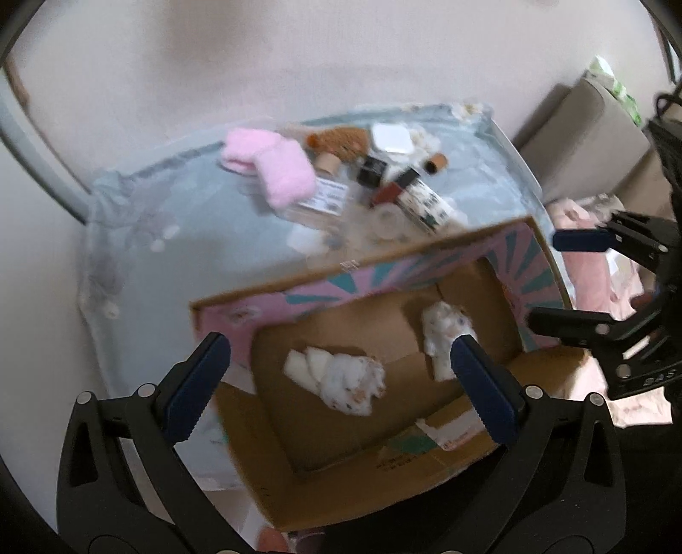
(1) Estimate how far from the lens point (210, 272) is. Use inches.
Solution: 9.8 inches
(2) Quick one: depth of point (484, 325) (inches)?
Solution: 10.6 inches
(3) Please determine whether point (398, 189) is closer to the camera than point (273, 319).
Solution: no
(4) Estimate how far from the lens point (374, 234) is. Use inches.
Solution: 11.3 inches
(5) Please report the distance between the lens and point (317, 441). Use inches.
Solution: 8.4 inches
(6) how far away is point (482, 170) from the camera in this shot
Use inches.
Solution: 12.8 inches
(7) If I drew a straight line from point (398, 189) to point (273, 319), how long would it be (inches)?
Solution: 7.8 inches
